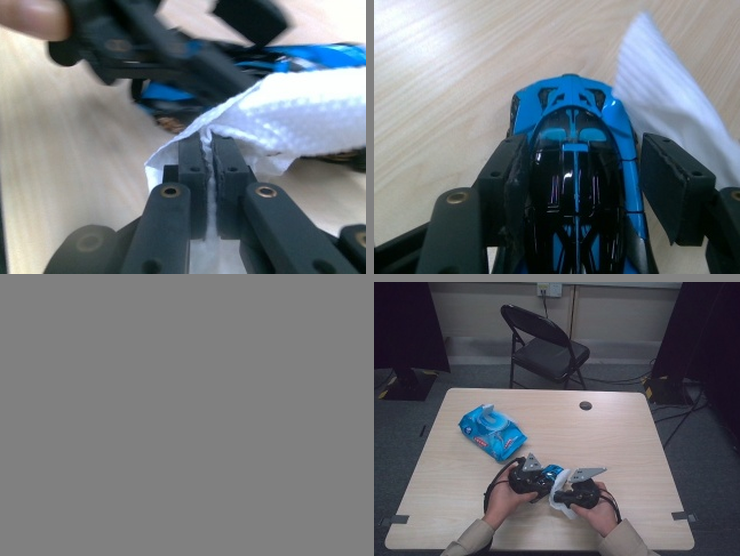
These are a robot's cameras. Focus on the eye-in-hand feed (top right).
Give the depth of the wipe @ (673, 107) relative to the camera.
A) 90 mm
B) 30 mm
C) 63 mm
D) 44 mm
A

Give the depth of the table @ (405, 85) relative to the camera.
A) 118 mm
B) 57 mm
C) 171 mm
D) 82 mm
C

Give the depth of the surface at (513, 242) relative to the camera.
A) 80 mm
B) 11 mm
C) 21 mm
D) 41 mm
A

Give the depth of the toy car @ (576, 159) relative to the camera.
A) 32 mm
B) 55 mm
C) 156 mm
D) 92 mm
D

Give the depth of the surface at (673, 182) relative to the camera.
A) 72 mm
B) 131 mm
A

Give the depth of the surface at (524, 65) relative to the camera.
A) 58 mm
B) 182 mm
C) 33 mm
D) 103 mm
B

